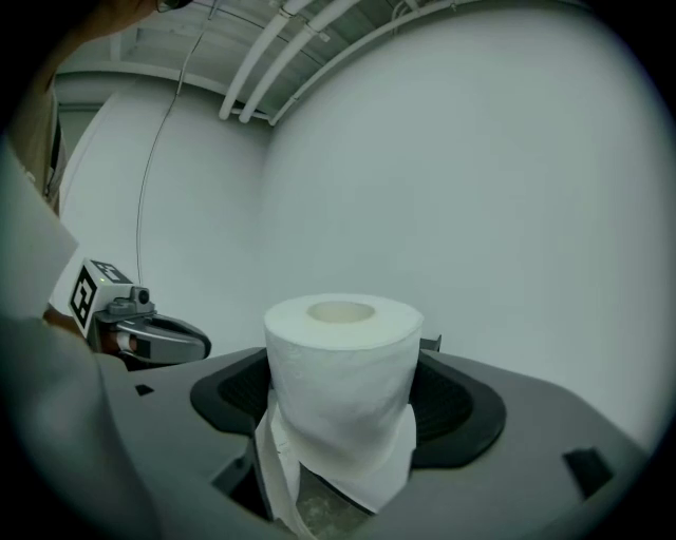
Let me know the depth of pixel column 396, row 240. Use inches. 15.4in
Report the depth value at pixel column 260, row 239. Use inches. 39.8in
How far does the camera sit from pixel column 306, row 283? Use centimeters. 62.7cm
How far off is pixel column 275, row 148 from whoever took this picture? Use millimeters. 1058mm
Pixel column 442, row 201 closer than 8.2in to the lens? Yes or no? No
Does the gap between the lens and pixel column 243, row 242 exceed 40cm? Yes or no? Yes
